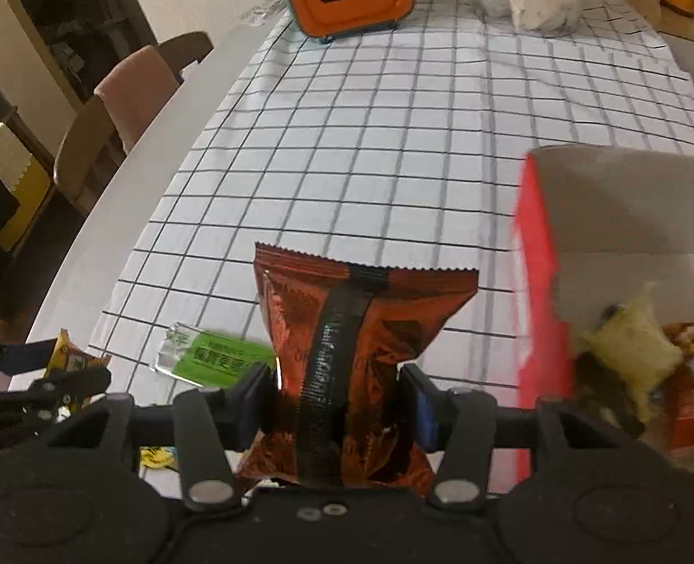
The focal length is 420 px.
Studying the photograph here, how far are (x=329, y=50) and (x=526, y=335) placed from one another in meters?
0.507

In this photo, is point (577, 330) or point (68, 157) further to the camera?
point (68, 157)

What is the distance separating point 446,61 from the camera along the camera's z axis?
1.616 feet

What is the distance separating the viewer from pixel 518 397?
0.870 feet

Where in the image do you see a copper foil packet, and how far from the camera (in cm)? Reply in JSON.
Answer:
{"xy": [361, 342], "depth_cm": 10.7}

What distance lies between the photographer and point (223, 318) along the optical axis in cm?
34.5

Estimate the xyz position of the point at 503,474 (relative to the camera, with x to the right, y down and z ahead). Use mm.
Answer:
(103, 127, 241)

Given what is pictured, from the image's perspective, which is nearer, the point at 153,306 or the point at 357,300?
the point at 357,300

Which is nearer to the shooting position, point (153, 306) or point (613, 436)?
point (613, 436)

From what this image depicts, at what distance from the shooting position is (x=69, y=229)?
1.549 meters

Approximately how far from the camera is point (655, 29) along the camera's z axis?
0.469 m

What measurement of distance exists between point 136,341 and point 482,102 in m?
0.447

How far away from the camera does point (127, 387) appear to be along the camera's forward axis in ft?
1.063

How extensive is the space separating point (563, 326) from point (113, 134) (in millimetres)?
789

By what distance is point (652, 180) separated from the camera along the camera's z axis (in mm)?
236

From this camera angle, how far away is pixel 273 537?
0.049 meters

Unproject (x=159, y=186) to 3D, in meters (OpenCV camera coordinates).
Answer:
(-0.226, -0.114, 0.458)

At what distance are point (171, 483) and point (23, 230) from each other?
176.7 cm
